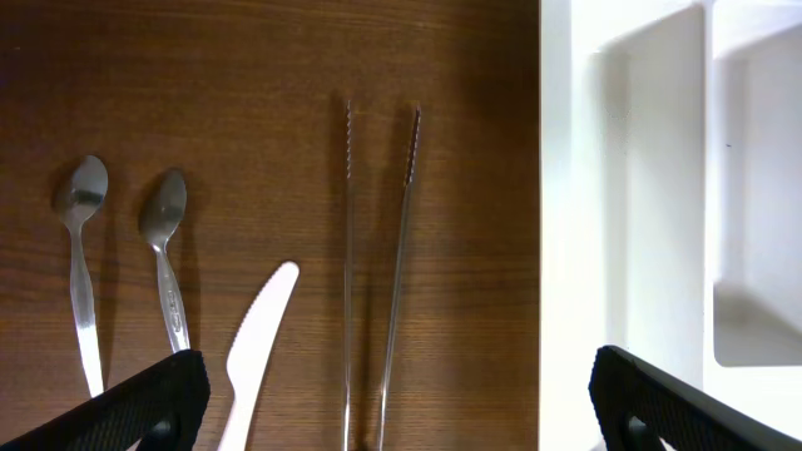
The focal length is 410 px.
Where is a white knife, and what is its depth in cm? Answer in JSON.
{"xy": [248, 355], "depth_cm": 23.7}
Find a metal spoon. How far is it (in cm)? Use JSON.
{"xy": [159, 218], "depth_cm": 23.3}
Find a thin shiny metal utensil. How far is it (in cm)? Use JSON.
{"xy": [416, 127], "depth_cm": 24.8}
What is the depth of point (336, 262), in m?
0.24
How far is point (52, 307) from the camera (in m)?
0.23
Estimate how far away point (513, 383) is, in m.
0.25
